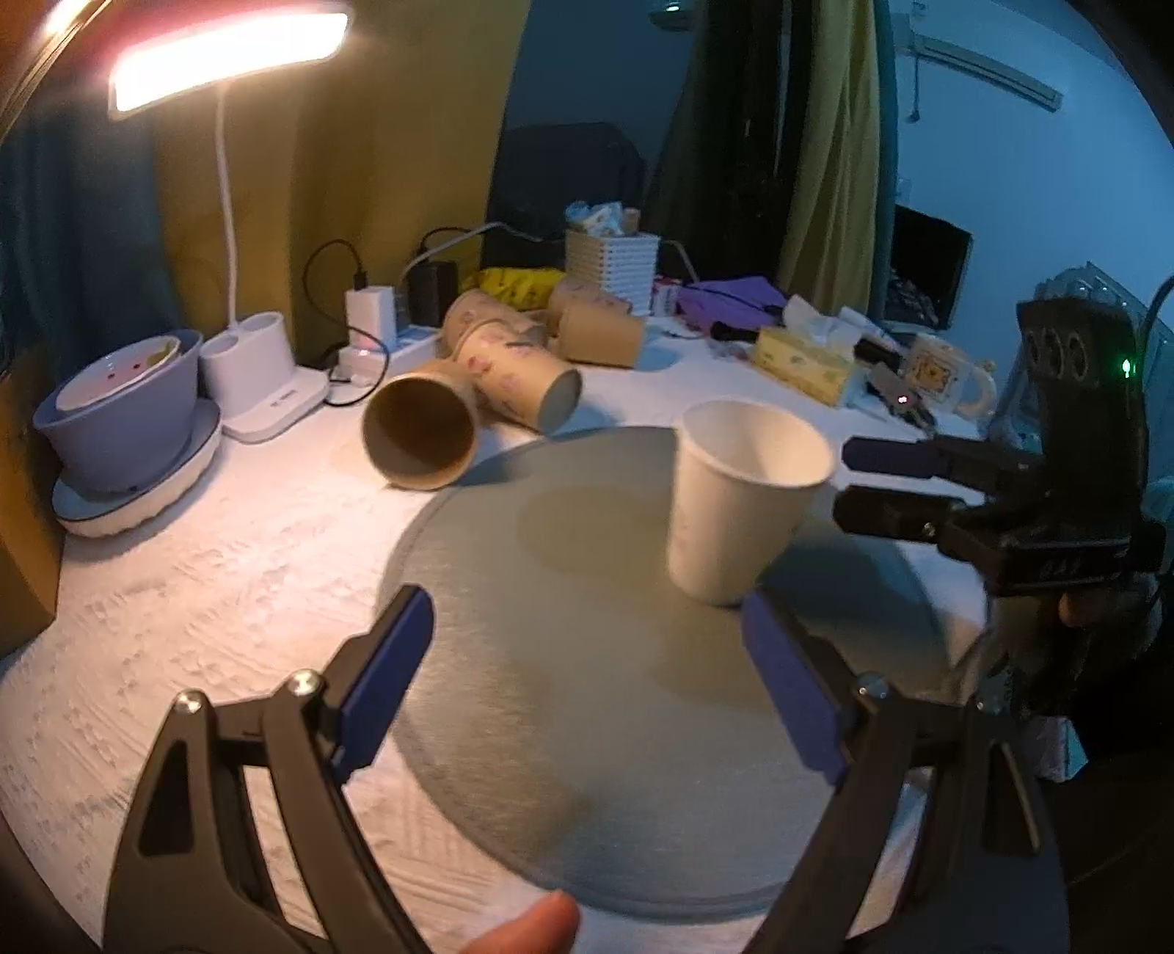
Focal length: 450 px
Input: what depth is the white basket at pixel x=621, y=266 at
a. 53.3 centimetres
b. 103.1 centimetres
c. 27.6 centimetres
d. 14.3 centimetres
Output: a
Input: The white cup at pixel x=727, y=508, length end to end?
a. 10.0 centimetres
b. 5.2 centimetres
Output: a
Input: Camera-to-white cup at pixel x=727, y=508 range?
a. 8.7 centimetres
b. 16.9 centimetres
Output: b
